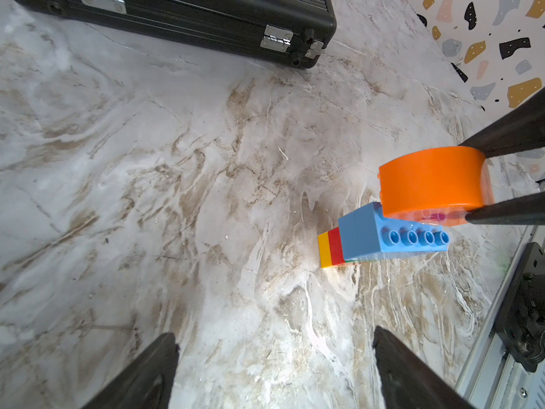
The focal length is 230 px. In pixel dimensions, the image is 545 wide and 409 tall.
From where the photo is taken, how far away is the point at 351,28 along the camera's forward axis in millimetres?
391

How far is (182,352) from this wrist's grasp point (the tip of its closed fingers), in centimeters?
11.3

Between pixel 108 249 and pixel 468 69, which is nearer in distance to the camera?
pixel 108 249

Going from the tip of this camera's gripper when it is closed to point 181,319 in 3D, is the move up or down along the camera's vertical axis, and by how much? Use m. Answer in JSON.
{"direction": "down", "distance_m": 0.030}

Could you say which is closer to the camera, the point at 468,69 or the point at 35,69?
the point at 35,69

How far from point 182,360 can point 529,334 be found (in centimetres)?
43.0

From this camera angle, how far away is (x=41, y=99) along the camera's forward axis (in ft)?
0.623

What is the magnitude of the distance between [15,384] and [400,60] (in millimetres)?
588

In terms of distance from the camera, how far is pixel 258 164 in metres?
0.243

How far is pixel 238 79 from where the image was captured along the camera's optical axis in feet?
0.884

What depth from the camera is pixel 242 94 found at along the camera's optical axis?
0.869 feet

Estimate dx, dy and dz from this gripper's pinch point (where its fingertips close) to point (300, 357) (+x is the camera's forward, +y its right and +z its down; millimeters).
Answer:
(104, 23, 73)

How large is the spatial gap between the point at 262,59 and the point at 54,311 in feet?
0.984

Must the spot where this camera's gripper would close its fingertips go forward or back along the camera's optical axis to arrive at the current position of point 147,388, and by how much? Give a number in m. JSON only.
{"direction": "back", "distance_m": 0.021}

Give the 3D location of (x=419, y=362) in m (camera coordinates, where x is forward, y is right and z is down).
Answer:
(0.071, 0.047, 0.048)

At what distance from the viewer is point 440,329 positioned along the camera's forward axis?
0.262 metres

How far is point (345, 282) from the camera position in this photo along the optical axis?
0.775 ft

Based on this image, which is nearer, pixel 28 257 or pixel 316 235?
pixel 28 257

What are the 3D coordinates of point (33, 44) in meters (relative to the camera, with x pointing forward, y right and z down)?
(0.202, -0.202, -0.127)

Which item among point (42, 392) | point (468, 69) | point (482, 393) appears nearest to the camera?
point (42, 392)

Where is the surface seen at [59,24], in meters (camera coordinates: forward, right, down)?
(0.215, -0.191, -0.151)

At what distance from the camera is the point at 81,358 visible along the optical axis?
0.149 m

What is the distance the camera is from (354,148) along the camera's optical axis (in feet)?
0.995

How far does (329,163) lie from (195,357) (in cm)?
22.8

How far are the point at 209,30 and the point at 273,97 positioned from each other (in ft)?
0.293

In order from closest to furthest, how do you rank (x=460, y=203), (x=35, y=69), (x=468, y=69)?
(x=460, y=203)
(x=35, y=69)
(x=468, y=69)

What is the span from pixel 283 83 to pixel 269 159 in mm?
108
